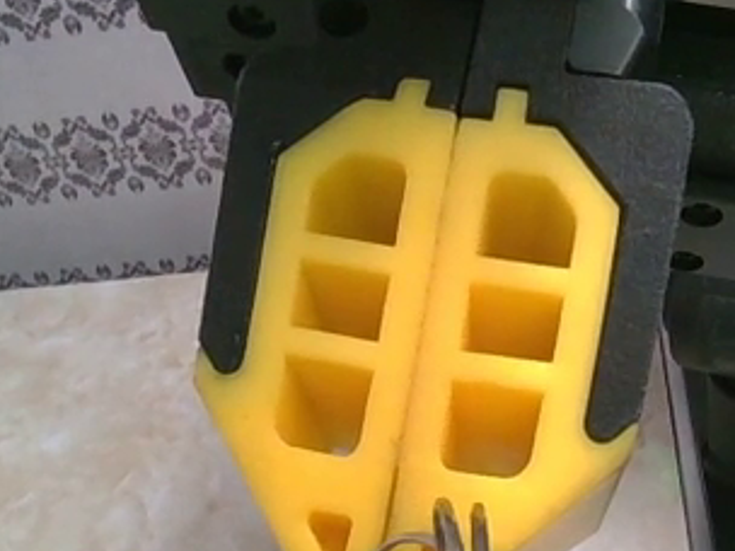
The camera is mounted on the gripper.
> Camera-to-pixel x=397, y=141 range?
Pixel x=397, y=141 sits about 11.3 cm away.
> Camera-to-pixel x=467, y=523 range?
Pixel x=467, y=523 sits about 10.2 cm away.
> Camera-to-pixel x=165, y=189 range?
Pixel x=165, y=189 sits about 80.8 cm away.
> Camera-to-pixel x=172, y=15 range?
Pixel x=172, y=15 sits about 14.0 cm away.
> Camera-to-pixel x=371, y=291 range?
Pixel x=371, y=291 sits about 11.2 cm away.
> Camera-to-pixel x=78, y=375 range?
Pixel x=78, y=375 sits about 67.1 cm away.
